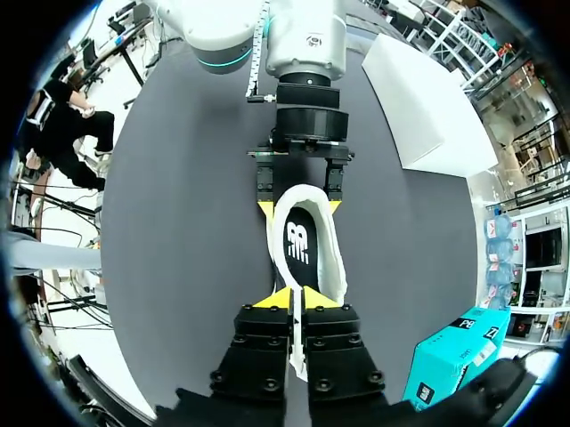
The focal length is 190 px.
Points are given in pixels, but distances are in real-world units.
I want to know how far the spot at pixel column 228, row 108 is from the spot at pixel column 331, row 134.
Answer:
29.0 cm
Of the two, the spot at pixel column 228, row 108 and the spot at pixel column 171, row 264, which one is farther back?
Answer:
the spot at pixel column 228, row 108
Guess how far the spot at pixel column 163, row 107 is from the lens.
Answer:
29.7 cm
